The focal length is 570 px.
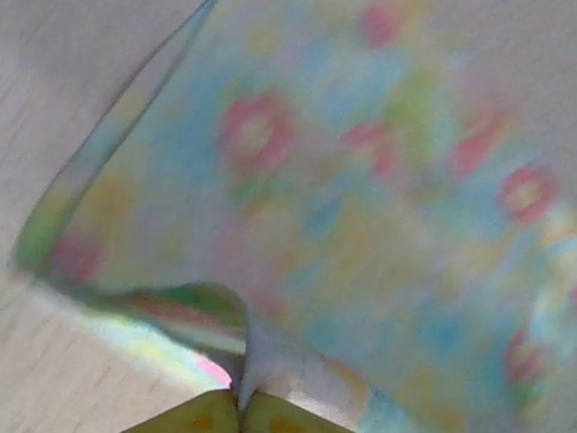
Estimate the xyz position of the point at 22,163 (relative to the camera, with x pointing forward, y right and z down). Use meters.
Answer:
(0.260, -0.126, -0.025)

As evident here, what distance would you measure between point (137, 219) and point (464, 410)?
0.266 meters

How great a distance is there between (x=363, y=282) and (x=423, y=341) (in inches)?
2.53

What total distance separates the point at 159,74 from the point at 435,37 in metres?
0.202

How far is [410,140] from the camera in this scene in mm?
386

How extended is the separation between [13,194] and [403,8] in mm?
272

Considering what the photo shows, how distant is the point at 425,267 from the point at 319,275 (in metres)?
0.084

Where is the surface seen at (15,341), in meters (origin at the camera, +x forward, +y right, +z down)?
(0.256, -0.128, 0.059)

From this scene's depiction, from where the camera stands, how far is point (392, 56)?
1.245 ft

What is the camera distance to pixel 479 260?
41.6cm

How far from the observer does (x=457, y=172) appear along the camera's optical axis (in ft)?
1.336

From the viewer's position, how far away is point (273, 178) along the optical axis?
0.331 metres

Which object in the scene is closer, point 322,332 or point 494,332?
point 322,332

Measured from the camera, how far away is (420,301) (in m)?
0.387

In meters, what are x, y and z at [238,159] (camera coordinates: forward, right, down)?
(0.319, -0.028, -0.032)

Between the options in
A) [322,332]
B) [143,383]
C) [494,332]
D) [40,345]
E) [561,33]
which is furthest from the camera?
[561,33]

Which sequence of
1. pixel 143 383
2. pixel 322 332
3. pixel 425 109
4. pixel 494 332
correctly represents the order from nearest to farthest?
1. pixel 143 383
2. pixel 322 332
3. pixel 425 109
4. pixel 494 332

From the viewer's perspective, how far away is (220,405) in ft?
0.274

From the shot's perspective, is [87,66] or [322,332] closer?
[87,66]

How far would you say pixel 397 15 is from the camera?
382mm

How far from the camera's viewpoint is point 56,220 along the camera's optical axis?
267 millimetres

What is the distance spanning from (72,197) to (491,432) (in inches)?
13.06

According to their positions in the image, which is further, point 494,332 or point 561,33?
point 561,33
